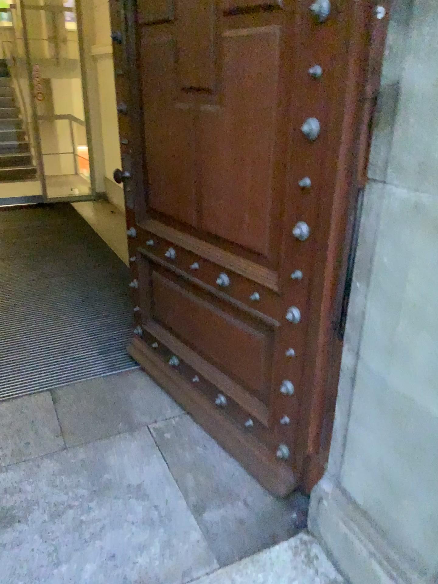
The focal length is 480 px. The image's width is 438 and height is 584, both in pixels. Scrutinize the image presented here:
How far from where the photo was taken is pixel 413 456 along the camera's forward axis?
1.29 metres

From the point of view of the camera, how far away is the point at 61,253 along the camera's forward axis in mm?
4527

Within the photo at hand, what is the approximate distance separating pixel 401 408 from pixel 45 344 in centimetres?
229

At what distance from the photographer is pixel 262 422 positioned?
6.49ft

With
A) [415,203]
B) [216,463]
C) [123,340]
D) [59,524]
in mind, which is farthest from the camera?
[123,340]

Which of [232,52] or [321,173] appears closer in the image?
[321,173]

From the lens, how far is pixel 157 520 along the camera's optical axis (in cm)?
179

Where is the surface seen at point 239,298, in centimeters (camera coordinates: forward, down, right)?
(190, 5, 8)

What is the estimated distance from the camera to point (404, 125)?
3.75 feet

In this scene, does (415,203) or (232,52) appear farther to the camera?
(232,52)

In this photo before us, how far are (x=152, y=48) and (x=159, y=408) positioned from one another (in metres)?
1.66

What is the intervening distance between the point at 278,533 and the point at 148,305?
132 centimetres

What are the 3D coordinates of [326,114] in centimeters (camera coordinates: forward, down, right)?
(137, -48, 31)

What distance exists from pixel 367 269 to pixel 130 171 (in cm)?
140

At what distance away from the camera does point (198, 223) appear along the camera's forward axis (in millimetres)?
2045

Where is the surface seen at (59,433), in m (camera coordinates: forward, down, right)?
(2.22, 0.68, -0.73)

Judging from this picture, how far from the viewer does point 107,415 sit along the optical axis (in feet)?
7.73

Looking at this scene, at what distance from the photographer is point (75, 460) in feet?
6.77

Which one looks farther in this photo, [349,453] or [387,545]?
[349,453]

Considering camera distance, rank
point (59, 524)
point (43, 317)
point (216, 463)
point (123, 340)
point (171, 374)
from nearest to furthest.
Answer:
1. point (59, 524)
2. point (216, 463)
3. point (171, 374)
4. point (123, 340)
5. point (43, 317)

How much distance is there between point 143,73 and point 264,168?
0.88 m

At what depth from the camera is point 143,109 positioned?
2188 mm

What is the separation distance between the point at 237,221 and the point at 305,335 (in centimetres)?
50
